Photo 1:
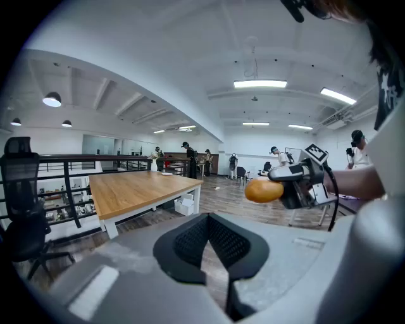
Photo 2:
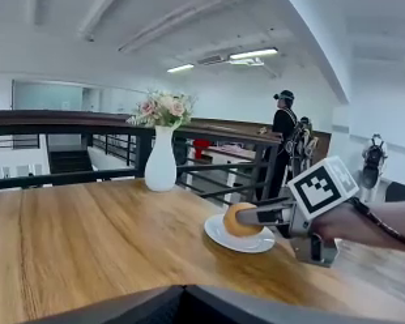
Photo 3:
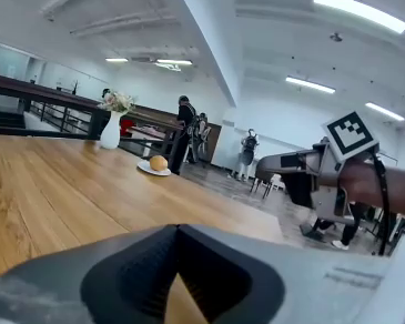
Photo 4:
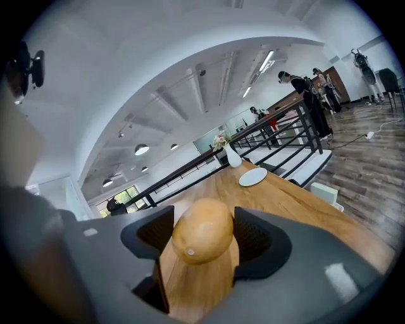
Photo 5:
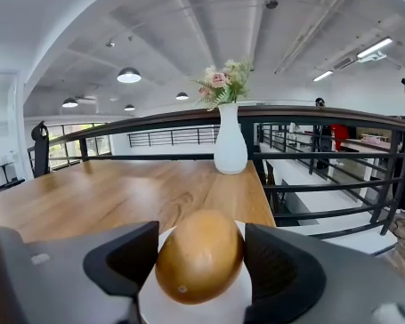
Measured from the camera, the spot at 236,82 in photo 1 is 185 centimetres away.
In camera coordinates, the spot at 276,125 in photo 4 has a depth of 181 centimetres.
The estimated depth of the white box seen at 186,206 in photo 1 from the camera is 155 centimetres.
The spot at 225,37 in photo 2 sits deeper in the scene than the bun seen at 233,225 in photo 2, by 433 centimetres.
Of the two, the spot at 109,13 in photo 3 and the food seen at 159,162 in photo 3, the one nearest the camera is the food seen at 159,162 in photo 3.
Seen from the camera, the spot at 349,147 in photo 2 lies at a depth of 420 centimetres.
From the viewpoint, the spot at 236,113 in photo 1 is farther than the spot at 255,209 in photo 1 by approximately 259 centimetres.
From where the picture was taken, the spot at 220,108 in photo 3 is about 554 centimetres away.
